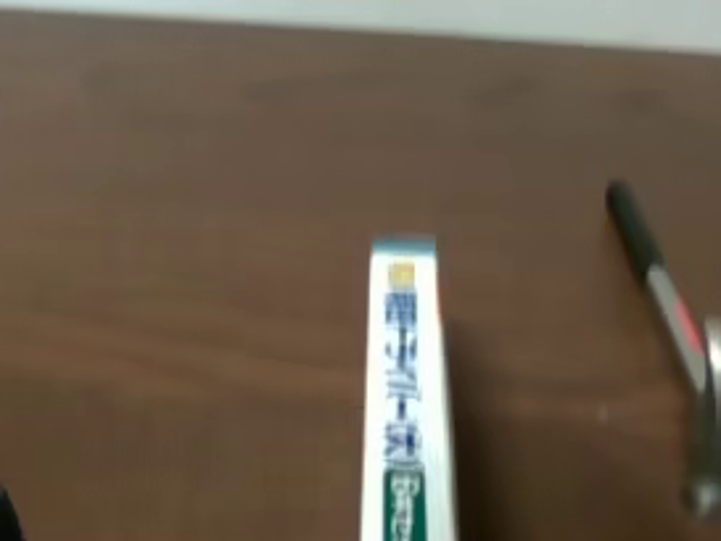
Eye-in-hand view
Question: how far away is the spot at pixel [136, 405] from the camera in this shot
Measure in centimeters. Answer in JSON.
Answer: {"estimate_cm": 31}

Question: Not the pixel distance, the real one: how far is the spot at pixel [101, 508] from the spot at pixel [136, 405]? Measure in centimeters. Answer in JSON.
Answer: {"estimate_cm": 4}

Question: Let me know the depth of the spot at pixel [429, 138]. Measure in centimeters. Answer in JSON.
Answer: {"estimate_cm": 46}

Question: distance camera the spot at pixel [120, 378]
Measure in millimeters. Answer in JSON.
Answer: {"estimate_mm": 322}

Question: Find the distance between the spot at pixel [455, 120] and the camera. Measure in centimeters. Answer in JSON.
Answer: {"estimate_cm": 48}

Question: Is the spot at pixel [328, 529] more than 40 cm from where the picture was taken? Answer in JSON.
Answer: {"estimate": false}

